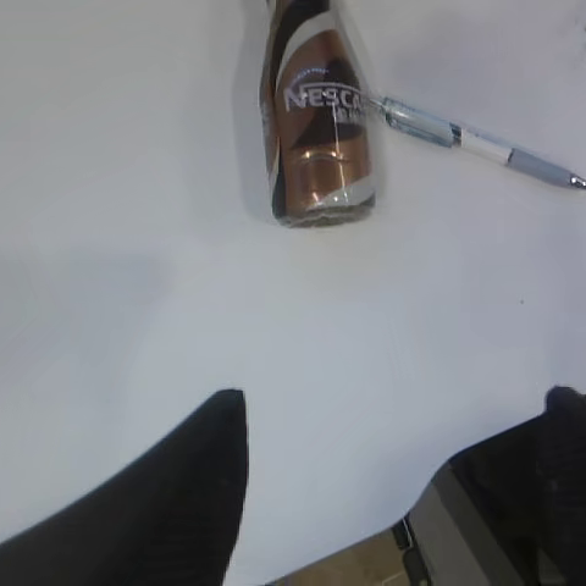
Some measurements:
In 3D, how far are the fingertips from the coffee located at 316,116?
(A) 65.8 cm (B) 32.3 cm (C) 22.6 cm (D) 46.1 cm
(C) 22.6 cm
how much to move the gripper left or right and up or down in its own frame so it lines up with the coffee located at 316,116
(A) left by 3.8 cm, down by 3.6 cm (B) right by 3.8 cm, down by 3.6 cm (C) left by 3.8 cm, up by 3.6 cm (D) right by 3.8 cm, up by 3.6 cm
(C) left by 3.8 cm, up by 3.6 cm
